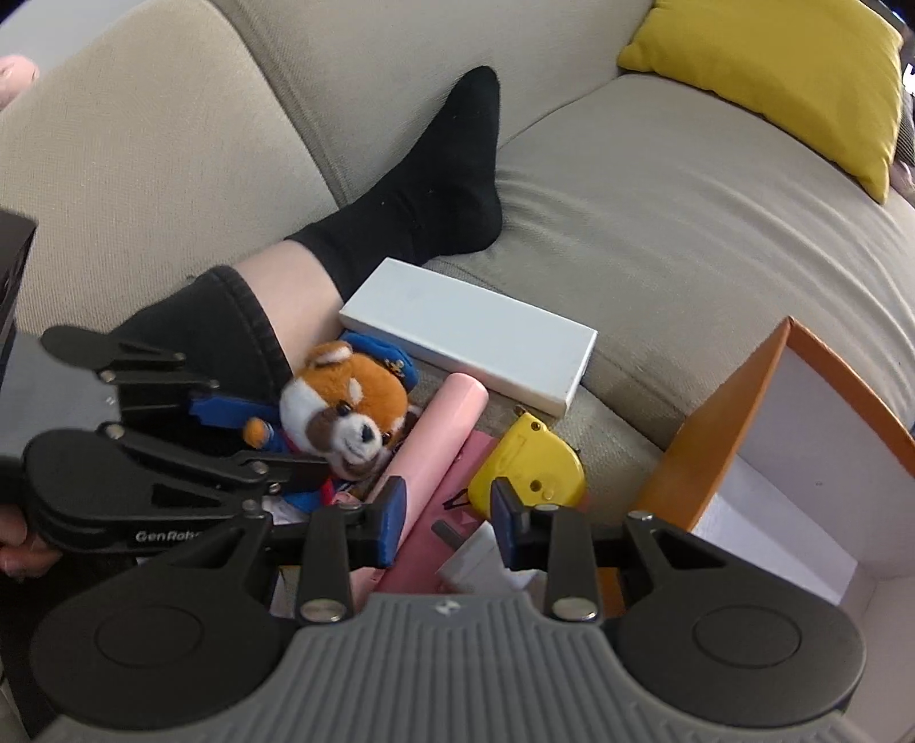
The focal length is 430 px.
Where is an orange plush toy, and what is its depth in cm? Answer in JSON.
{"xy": [344, 406], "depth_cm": 20.3}
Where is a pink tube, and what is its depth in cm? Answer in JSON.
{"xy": [424, 458], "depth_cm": 21.9}
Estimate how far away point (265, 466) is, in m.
0.172
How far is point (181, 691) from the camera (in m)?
0.033
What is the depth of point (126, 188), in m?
0.211
